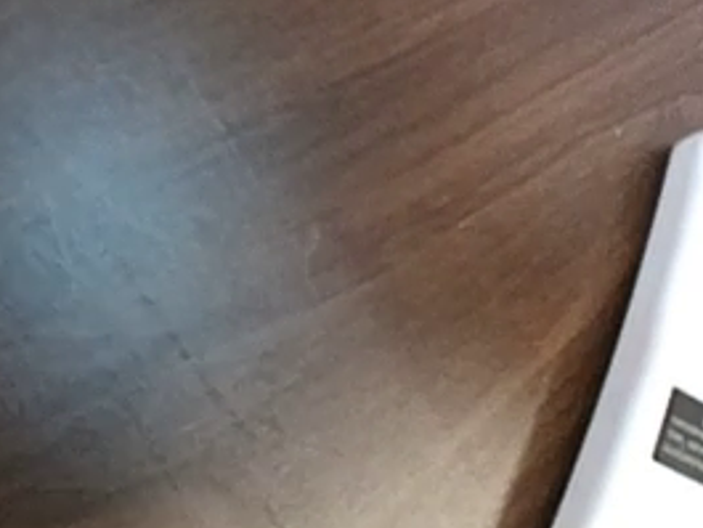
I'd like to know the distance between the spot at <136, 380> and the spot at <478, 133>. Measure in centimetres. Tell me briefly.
Straight-line distance, the spot at <136, 380> to the spot at <478, 133>: 9.1 centimetres.

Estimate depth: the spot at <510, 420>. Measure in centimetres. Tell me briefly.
The depth of the spot at <510, 420> is 19.2 centimetres.

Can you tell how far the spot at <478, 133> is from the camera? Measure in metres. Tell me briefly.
From the viewpoint of this photo, the spot at <478, 133> is 0.195 metres away.

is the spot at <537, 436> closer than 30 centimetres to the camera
yes

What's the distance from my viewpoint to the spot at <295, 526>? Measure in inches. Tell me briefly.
The depth of the spot at <295, 526> is 6.7 inches.

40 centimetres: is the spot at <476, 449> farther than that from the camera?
no

